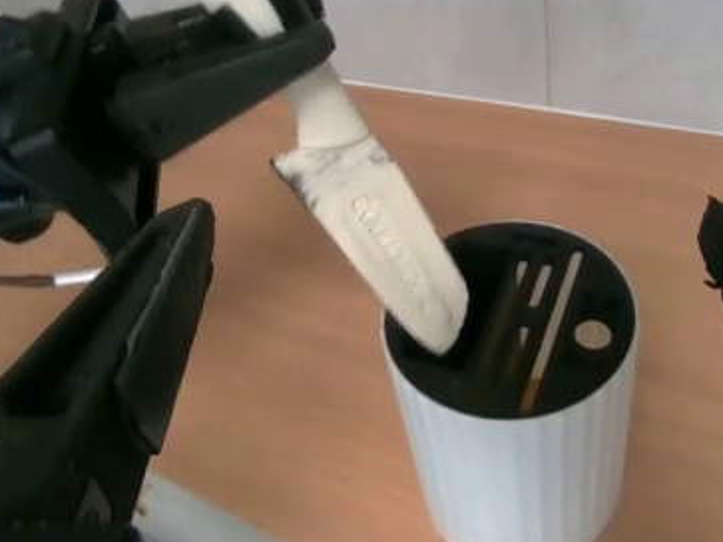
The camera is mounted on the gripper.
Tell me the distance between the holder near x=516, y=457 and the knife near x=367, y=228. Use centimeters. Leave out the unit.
15.4
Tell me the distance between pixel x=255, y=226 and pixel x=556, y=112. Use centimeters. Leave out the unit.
40.9
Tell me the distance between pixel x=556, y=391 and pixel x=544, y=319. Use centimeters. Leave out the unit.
4.3
